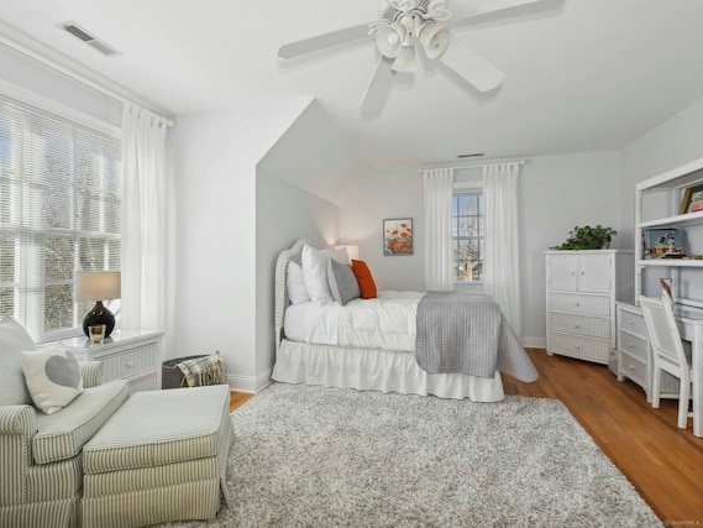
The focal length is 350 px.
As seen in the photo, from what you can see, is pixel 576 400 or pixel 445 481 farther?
pixel 576 400

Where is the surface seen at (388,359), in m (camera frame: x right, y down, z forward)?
(0.30, 0.80, 2.97)

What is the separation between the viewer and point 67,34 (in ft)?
6.69

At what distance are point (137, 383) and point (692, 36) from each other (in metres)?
4.17

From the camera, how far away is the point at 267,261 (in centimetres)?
323

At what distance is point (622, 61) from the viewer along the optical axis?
247 centimetres

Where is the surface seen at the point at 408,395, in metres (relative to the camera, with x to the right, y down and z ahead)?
(0.46, 1.08, 2.93)

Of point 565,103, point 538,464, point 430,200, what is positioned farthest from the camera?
point 430,200

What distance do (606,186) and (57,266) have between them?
5748 mm

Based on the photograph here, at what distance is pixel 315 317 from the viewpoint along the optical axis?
315 centimetres

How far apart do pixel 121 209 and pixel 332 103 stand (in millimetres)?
1950

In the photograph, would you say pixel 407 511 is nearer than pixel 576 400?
Yes

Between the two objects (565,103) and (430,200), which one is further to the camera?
(430,200)

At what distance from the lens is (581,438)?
2.24m

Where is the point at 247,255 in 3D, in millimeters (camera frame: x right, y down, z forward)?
(-914, -77, 3049)

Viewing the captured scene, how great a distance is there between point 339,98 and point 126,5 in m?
1.57

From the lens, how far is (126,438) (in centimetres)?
141

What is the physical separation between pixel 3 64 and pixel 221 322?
2228 millimetres

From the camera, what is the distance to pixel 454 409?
2647 mm

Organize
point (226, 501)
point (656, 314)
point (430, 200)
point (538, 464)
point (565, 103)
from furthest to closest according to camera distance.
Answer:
point (430, 200) > point (565, 103) > point (656, 314) > point (538, 464) > point (226, 501)

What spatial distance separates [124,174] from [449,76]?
8.54 ft

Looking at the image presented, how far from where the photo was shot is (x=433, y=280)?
4.91 metres

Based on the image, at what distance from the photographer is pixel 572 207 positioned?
4.62m
